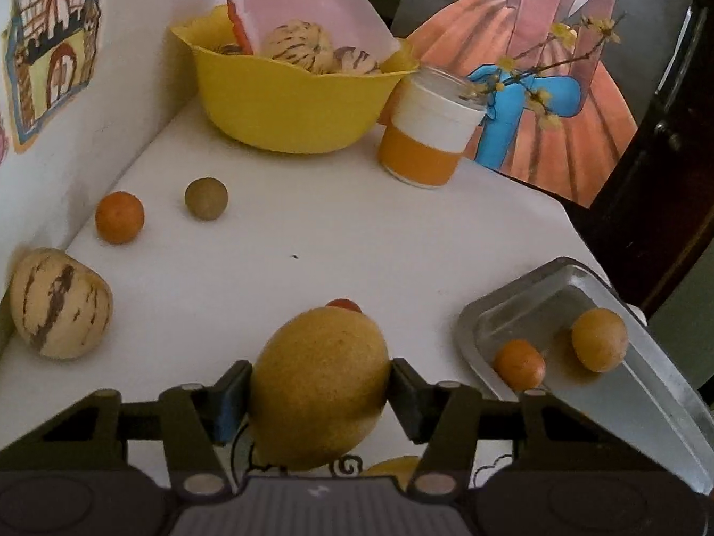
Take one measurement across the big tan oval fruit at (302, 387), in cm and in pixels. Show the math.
True span ~ 4.5 cm
Edge pixels: (250, 380), (385, 398)
Apparent span = sqrt((385 - 250)**2 + (398 - 380)**2) = 136 px
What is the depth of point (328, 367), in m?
0.118
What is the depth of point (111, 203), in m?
0.197
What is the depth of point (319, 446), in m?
0.115
